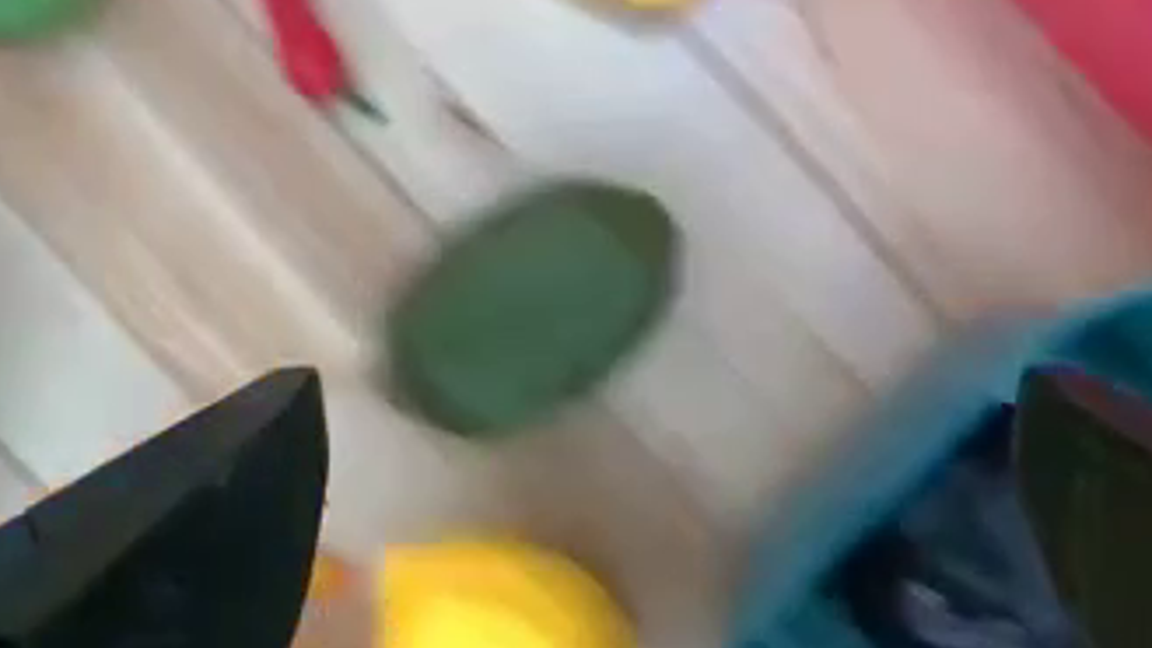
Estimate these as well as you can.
**Question:** Shifting my gaze from the green fruit located at (533, 306) to the red chili located at (316, 64) in this shot, do my eyes move right or left?
Options: right | left
**Answer:** left

**Question:** Suppose you tipped the photo onto its side so its top edge faced right. Which of the red chili located at (316, 64) or the green fruit located at (533, 306) would sit nearer the right edge?
Options: the red chili | the green fruit
**Answer:** the red chili

**Question:** If the photo were cut vertically halfway between the green fruit located at (533, 306) and the red chili located at (316, 64), would the green fruit located at (533, 306) be on the right or left piece?
Options: left | right
**Answer:** right

